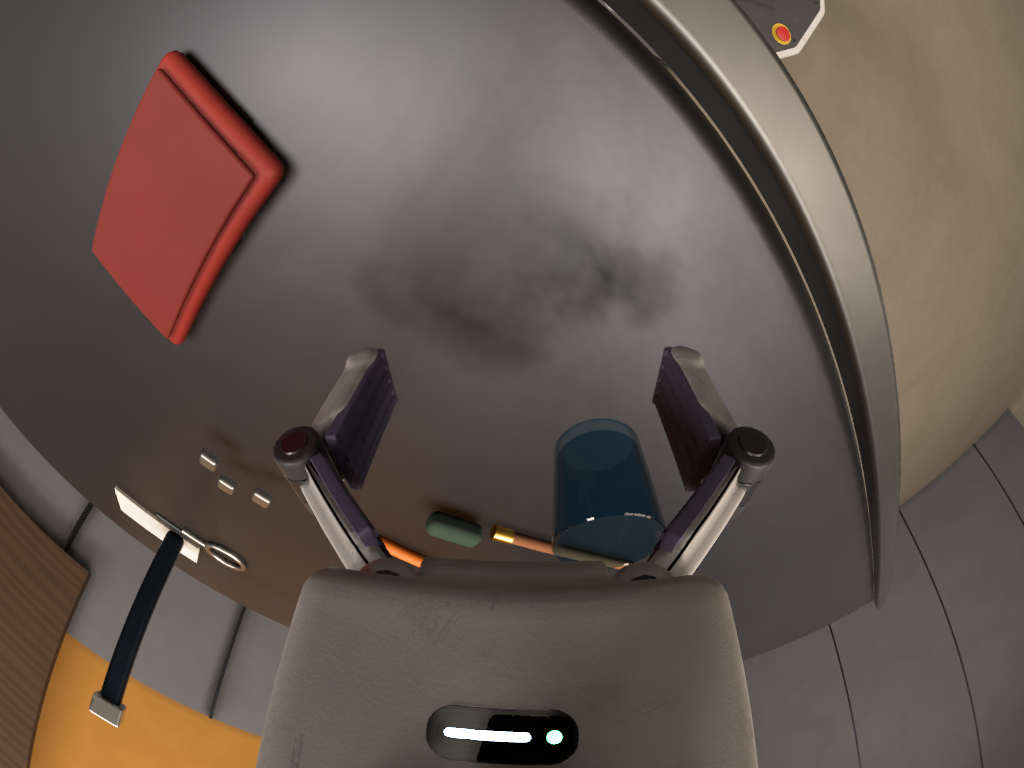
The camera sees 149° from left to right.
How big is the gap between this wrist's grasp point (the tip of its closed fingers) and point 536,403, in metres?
0.068

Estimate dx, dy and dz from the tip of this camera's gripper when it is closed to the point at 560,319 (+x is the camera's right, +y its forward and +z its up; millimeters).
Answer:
(17, 35, 25)

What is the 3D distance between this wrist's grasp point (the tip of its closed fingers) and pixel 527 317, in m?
0.044

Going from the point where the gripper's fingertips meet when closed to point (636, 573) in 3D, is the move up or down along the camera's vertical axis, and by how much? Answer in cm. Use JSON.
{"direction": "down", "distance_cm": 3.9}

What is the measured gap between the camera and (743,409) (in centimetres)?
20.0

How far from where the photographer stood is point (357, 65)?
0.341 ft

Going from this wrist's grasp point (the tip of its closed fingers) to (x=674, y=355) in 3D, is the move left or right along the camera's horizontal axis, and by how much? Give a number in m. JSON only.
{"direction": "right", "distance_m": 0.049}

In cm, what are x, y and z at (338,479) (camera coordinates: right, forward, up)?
(-4.3, 8.8, -2.4)

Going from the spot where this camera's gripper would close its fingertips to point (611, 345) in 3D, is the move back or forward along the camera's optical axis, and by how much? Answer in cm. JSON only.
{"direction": "forward", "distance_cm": 4.2}

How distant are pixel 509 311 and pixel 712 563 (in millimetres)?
331

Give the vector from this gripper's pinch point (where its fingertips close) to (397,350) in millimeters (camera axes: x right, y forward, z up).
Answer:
(-60, 48, 13)

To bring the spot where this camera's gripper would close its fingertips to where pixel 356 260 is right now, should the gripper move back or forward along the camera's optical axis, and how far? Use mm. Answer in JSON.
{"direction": "forward", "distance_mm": 19}

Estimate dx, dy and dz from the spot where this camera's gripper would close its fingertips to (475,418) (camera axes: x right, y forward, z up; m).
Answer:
(-0.024, 0.074, -0.023)

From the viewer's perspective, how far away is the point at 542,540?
0.283 m

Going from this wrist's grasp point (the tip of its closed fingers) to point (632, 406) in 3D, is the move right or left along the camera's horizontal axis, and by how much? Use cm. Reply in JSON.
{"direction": "right", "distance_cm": 6.0}

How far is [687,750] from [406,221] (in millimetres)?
174

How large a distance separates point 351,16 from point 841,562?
2.333ft

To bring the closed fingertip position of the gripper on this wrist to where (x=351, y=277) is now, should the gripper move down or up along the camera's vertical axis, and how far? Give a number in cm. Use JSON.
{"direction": "up", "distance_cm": 4.4}

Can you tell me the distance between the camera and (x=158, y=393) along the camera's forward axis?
0.214 metres

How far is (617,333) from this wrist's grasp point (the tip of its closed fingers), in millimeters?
62
